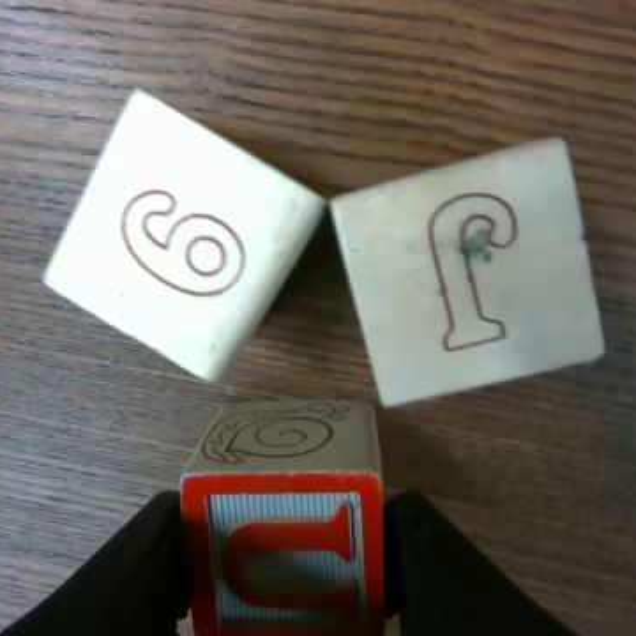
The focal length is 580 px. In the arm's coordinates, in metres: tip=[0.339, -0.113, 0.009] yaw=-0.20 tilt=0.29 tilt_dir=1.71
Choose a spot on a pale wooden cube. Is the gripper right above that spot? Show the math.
Pale wooden cube: at (280, 484)
Going straight down, the gripper lands at: (289, 522)
Gap right in the picture ≈ 0.000 m
Gap up in the picture ≈ 0.013 m
Picture right, in the arm's axes = (cos(yaw), sin(yaw)) = (cos(-0.20), sin(-0.20)) = (0.980, -0.199)
Picture up, in the arm's axes = (-sin(yaw), cos(yaw)) = (0.199, 0.980)
Move = gap right × picture right + gap up × picture up = 0.000 × (0.980, -0.199) + 0.013 × (0.199, 0.980) = (0.003, 0.013) m
New position = tip + move = (0.339, -0.113) + (0.003, 0.013) = (0.342, -0.100) m
Distance to move = √(0.003² + 0.013²) = 0.013 m
Lined up (within 0.02 m)? 0.013 < 0.02, so yes
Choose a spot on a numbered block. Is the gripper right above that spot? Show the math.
Numbered block: at (463, 248)
Going straight down, the gripper lands at: (289, 522)
Gap right in the picture ≈ 0.023 m
Gap up in the picture ≈ 0.047 m
Picture right, in the arm's axes = (cos(yaw), sin(yaw)) = (cos(-0.20), sin(-0.20)) = (0.980, -0.199)
Picture up, in the arm's axes = (-sin(yaw), cos(yaw)) = (0.199, 0.980)
Move = gap right × picture right + gap up × picture up = 0.023 × (0.980, -0.199) + 0.047 × (0.199, 0.980) = (0.032, 0.041) m
New position = tip + move = (0.339, -0.113) + (0.032, 0.041) = (0.371, -0.072) m
Distance to move = √(0.032² + 0.041²) = 0.052 m
Lined up (within 0.02 m)? 0.052 ≥ 0.02, so no
